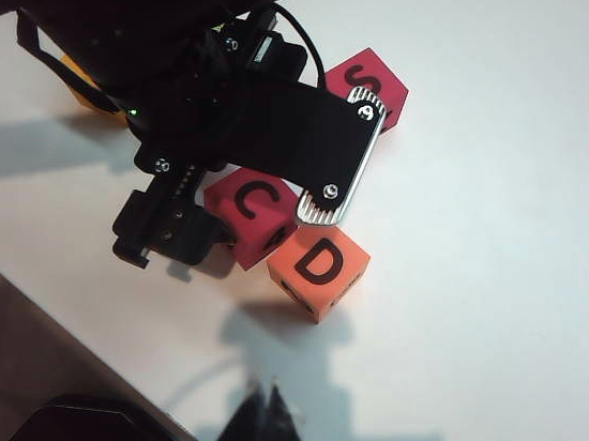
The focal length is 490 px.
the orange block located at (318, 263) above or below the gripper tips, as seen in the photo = Above
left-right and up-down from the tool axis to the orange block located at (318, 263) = Right 0.010 m, down 0.120 m
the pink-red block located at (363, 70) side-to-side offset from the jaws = Right 0.043 m
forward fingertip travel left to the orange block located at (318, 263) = 0.196 m
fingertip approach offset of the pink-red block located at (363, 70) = 0.319 m
